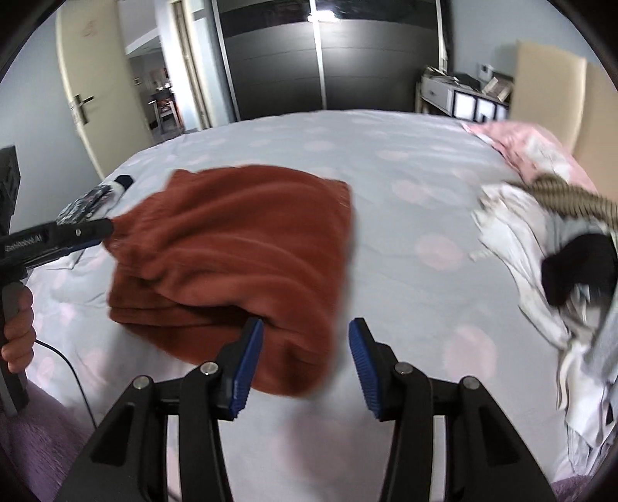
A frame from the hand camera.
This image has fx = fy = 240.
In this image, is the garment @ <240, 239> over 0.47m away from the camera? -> No.
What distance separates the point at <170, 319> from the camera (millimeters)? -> 225mm.
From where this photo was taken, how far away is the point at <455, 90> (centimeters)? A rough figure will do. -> 73cm.
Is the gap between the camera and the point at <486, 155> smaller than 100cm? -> Yes.
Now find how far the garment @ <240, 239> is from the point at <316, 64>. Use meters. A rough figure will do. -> 1.77m.
